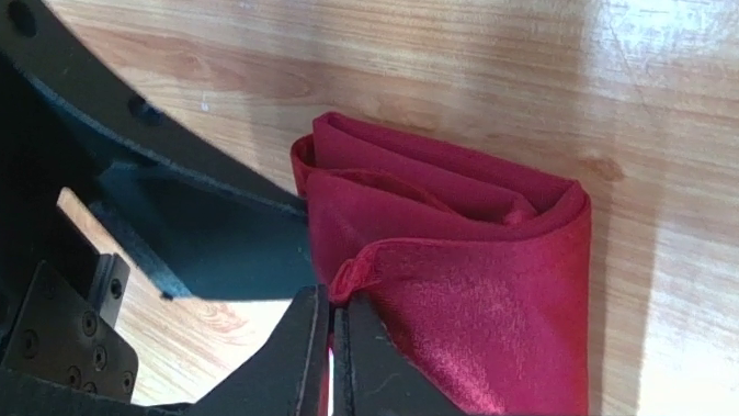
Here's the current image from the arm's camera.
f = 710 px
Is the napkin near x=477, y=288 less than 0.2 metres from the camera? yes
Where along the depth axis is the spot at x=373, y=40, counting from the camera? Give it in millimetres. The depth is 175 millimetres.
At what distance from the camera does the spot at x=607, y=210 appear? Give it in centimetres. The depth is 15.4 centimetres.
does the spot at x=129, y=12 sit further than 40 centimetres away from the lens no
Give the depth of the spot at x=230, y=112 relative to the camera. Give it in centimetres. The depth is 22.4 centimetres.
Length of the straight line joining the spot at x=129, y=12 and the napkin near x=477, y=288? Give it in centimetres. Roughly 16.1 centimetres in a straight line.
